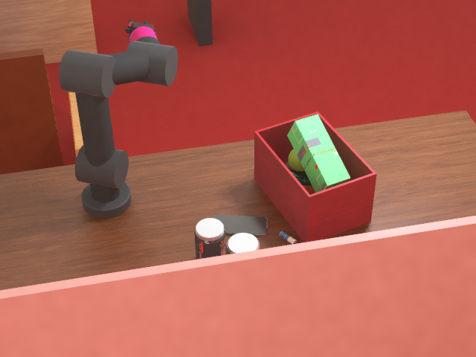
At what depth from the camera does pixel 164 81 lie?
90.03 inches

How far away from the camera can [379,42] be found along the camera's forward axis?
4496 millimetres

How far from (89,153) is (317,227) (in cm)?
62.2

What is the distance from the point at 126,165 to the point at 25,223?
1.031ft

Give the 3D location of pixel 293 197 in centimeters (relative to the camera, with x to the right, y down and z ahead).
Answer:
(14.4, 4.9, 233.0)

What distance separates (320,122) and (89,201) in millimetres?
659

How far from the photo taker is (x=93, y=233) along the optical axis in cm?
238.8

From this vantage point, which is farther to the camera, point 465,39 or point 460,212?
point 465,39

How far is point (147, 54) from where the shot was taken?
227.5 cm

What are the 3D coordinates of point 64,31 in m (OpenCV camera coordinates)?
(-0.829, -0.701, 4.275)

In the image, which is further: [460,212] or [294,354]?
[460,212]

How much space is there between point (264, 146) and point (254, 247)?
286mm

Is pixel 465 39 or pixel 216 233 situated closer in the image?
pixel 216 233

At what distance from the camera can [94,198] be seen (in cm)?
243.6

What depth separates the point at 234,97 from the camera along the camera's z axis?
4151mm

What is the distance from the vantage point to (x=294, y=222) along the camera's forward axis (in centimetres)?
237.6

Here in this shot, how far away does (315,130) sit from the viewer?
2327 mm

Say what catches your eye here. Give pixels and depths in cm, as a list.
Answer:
- phone [243,224]: 239.7 cm
- can [242,243]: 230.6 cm
